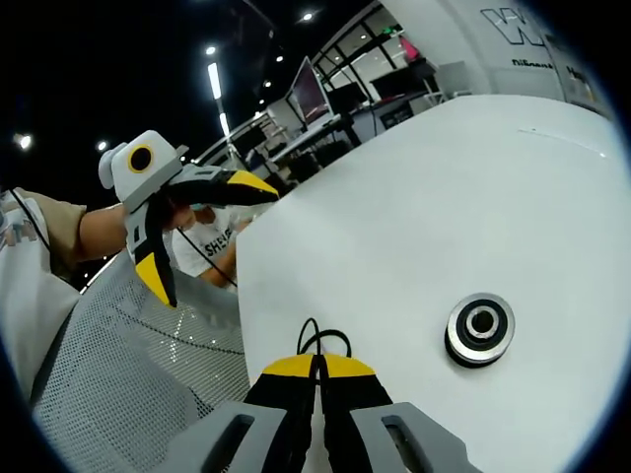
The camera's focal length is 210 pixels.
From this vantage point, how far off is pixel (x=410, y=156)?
About 335 millimeters.
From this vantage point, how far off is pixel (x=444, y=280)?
About 135 millimeters.
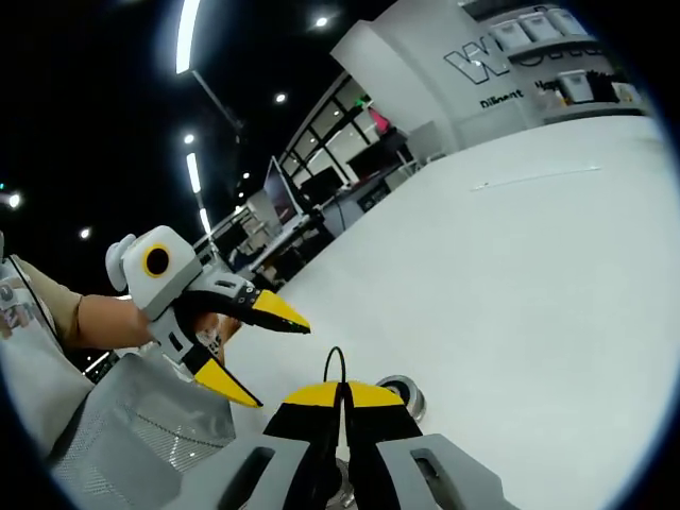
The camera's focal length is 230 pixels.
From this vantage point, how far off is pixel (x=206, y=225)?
About 3954 millimeters.
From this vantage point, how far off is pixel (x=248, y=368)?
About 339 millimeters.
